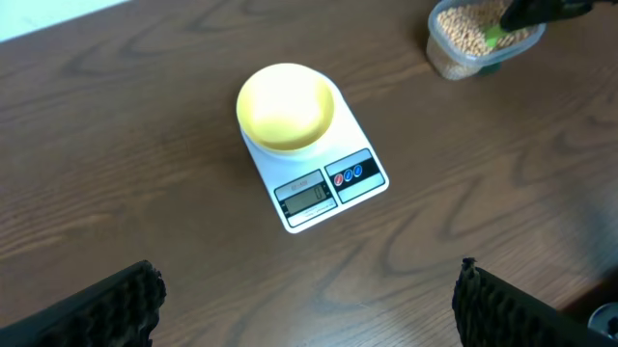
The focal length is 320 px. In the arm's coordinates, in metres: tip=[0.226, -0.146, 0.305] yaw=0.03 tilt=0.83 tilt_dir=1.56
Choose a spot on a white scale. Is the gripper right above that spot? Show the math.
White scale: at (321, 181)
Where the gripper would land: (299, 292)
Gap right in the picture ≈ 0.025 m
Gap up in the picture ≈ 0.136 m
Picture right, in the arm's axes = (cos(yaw), sin(yaw)) = (cos(0.03), sin(0.03)) = (1.000, 0.030)
Picture up, in the arm's axes = (-sin(yaw), cos(yaw)) = (-0.030, 1.000)
Move = gap right × picture right + gap up × picture up = 0.025 × (1.000, 0.030) + 0.136 × (-0.030, 1.000) = (0.021, 0.137) m
Goal = tip + move = (0.226, -0.146) + (0.021, 0.137) = (0.247, -0.009) m
Length of the move = √(0.021² + 0.137²) = 0.139 m
Lined up (within 0.02 m)? 0.139 ≥ 0.02, so no
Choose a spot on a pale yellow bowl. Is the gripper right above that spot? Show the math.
Pale yellow bowl: at (286, 102)
Where the gripper would land: (299, 292)
Gap right in the picture ≈ -0.024 m
Gap up in the picture ≈ 0.238 m
Picture right, in the arm's axes = (cos(yaw), sin(yaw)) = (cos(0.03), sin(0.03)) = (1.000, 0.030)
Picture up, in the arm's axes = (-sin(yaw), cos(yaw)) = (-0.030, 1.000)
Move = gap right × picture right + gap up × picture up = -0.024 × (1.000, 0.030) + 0.238 × (-0.030, 1.000) = (-0.031, 0.237) m
Goal = tip + move = (0.226, -0.146) + (-0.031, 0.237) = (0.195, 0.091) m
Length of the move = √((-0.031)² + 0.237²) = 0.239 m
Lined up (within 0.02 m)? 0.239 ≥ 0.02, so no
